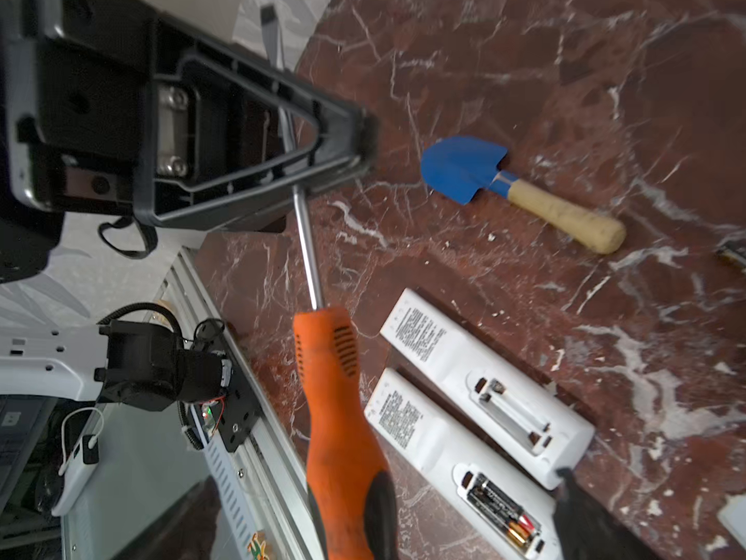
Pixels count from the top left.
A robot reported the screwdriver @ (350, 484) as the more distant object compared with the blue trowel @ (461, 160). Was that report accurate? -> no
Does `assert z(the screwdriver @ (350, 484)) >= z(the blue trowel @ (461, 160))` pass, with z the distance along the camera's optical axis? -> no
